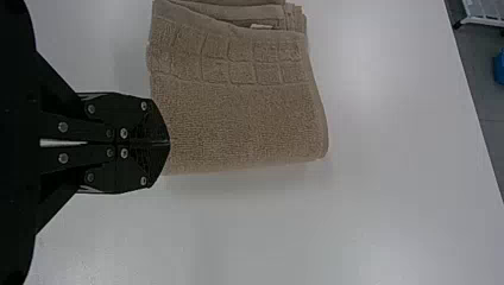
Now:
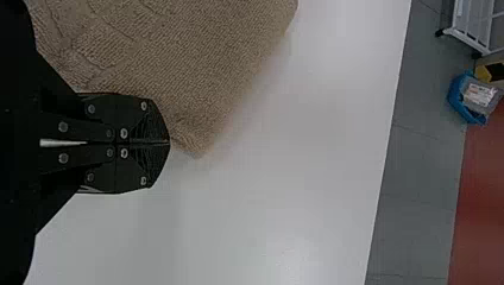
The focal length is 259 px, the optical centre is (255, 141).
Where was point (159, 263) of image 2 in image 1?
[336, 208]
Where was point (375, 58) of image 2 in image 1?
[429, 34]
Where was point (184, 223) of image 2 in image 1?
[343, 176]
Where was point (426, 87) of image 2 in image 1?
[466, 75]
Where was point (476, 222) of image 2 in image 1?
out of view
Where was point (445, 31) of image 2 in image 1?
[462, 21]
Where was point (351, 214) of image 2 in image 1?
[465, 153]
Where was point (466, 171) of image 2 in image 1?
out of view
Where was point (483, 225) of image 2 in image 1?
out of view
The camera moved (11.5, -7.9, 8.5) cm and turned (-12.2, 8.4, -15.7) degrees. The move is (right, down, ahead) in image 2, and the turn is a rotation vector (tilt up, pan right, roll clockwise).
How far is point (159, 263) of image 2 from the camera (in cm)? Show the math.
Same point in image 1: (336, 208)
Lens distortion: small
Without the rotation = (336, 208) rotated by (12.2, -8.4, 15.7) degrees = (282, 164)
Shift in x = 282 − 159 = 123 px
Pixels from centre = 282 − 255 = 27 px
Depth = (focal length × move right − pixels from centre × move ahead) / shift = (259 × 11.5 − 27 × 8.5) / 123 = (2978.5 − 229.5) / 123 = 2749 / 123 = 22.3 cm
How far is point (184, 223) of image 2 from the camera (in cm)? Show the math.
Same point in image 1: (343, 176)
Lens distortion: small
Without the rotation = (343, 176) rotated by (12.2, -8.4, 15.7) degrees = (297, 137)
Shift in x = 297 − 184 = 113 px
Pixels from centre = 297 − 255 = 42 px
Depth = (focal length × move right − pixels from centre × move ahead) / shift = (259 × 11.5 − 42 × 8.5) / 113 = (2978.5 − 357) / 113 = 2621.5 / 113 = 23.2 cm
